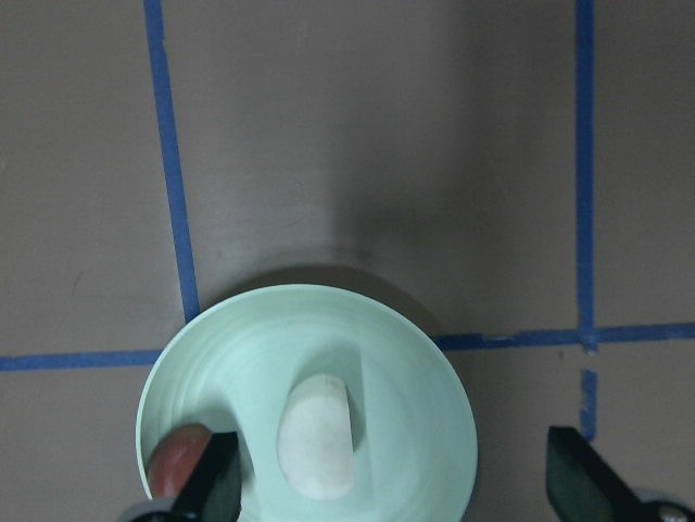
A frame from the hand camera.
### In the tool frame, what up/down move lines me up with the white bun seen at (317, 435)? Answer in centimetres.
down 4.6 cm

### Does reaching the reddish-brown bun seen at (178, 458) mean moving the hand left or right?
left

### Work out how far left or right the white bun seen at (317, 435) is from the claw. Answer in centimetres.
left 3.1 cm

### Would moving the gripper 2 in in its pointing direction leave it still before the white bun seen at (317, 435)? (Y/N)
Y

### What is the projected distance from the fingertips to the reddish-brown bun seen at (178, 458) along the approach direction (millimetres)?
89 mm

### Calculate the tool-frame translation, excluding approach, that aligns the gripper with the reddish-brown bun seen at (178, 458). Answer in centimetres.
left 10.0 cm and down 5.2 cm

